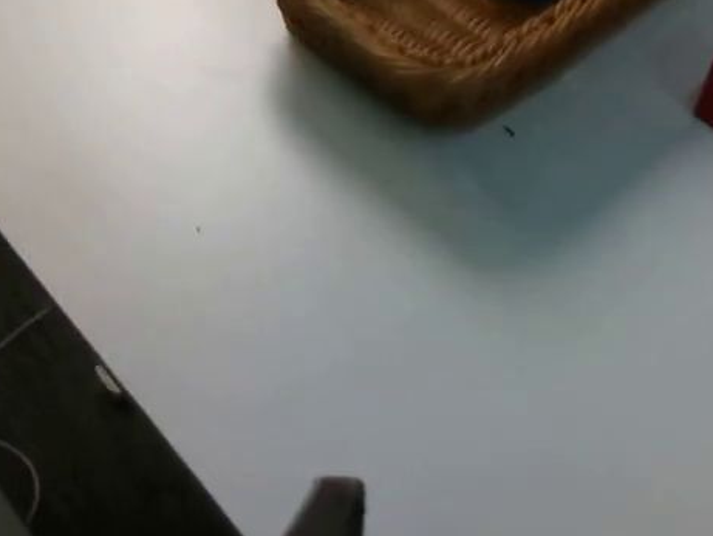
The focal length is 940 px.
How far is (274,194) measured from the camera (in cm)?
49.9

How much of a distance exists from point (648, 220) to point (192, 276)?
0.23m

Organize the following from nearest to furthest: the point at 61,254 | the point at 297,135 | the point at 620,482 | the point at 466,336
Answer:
the point at 620,482 < the point at 466,336 < the point at 61,254 < the point at 297,135

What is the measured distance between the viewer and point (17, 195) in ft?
1.65

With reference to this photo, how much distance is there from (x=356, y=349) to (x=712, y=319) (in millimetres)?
171

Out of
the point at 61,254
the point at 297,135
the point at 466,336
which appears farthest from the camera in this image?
the point at 297,135

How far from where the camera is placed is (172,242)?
1.582ft

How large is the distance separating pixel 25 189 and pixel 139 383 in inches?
5.45

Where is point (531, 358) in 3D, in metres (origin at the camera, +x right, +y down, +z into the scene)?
(0.082, 0.042, 0.435)

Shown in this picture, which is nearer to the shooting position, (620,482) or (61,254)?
(620,482)

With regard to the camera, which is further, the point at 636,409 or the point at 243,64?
the point at 243,64

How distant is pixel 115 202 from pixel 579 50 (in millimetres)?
279

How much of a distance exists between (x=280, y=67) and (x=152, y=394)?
22.0 centimetres

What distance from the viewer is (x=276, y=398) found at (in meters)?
0.43

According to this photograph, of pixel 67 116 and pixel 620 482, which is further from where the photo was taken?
pixel 67 116

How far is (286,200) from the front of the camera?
0.50 m

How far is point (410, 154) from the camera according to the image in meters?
0.51

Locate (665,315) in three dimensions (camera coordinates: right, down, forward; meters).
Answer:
(0.149, 0.023, 0.447)

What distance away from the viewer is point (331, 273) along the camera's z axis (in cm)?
46.8

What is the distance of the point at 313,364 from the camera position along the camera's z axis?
43.7 cm

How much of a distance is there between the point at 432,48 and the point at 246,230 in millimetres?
158

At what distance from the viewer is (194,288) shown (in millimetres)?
464

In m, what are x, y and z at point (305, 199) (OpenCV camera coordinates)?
(-0.027, -0.036, 0.497)
